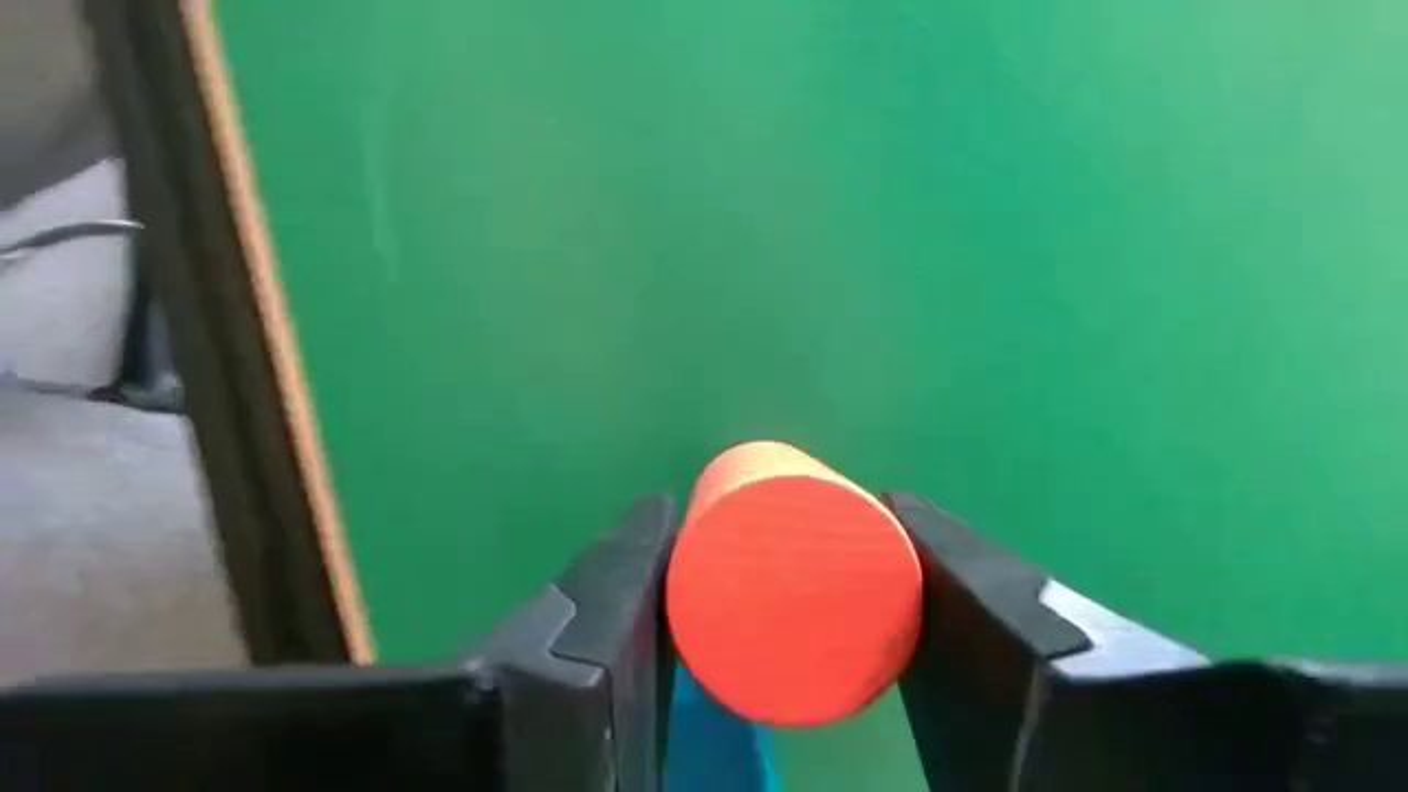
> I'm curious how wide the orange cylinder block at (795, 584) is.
roughly 3.0 centimeters
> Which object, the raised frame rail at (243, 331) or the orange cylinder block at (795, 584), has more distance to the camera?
the raised frame rail
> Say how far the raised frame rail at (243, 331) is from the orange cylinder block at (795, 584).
roughly 13.1 centimeters
